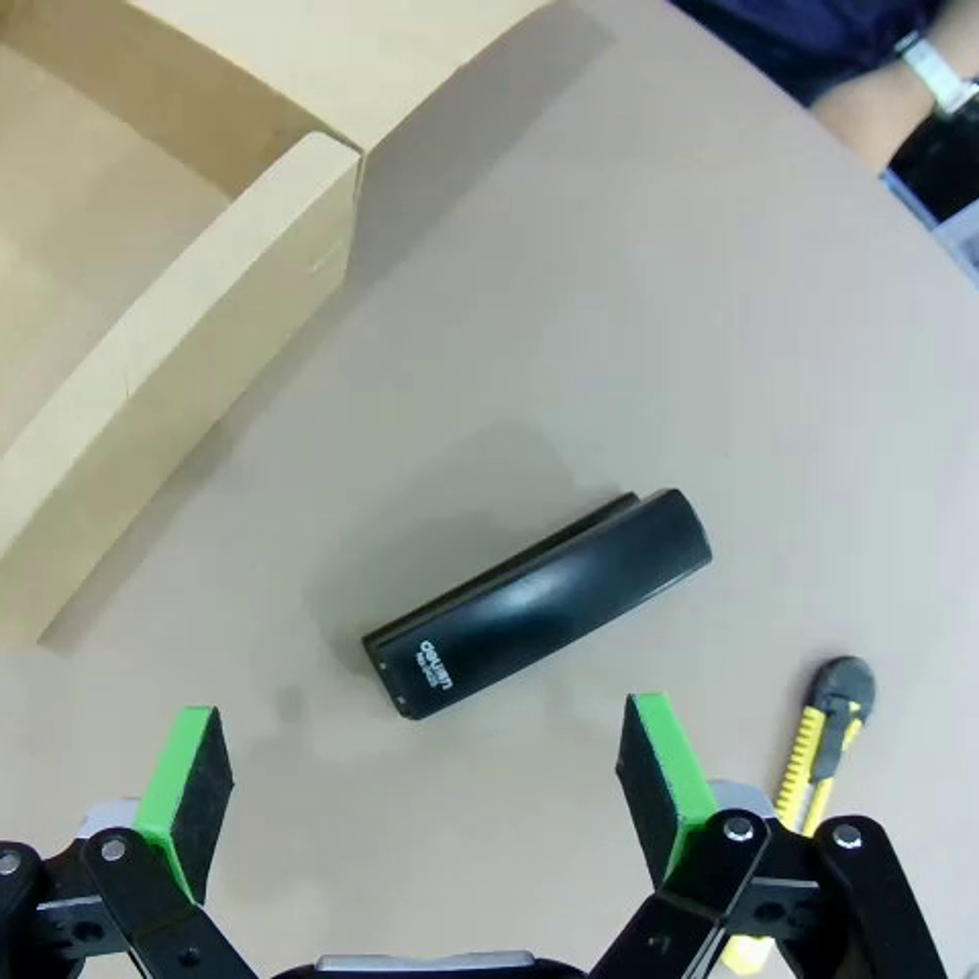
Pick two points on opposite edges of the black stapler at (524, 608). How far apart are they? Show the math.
Physical size ~ 11.4 cm
Opposite edges: (383, 685), (696, 515)
Size in the image = sqrt((696 - 383)**2 + (685 - 515)**2) = 356 px
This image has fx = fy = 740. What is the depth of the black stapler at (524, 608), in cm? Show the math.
Distance from the camera = focal length * physical size / size in the image = 740 * 11.4 / 356 = 23.7 cm
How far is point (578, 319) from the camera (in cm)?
29.0
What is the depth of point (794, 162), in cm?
32.6
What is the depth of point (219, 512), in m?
0.26
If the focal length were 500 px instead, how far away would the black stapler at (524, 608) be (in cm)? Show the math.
Distance from the camera = focal length * physical size / size in the image = 500 * 11.4 / 356 = 16.0 cm
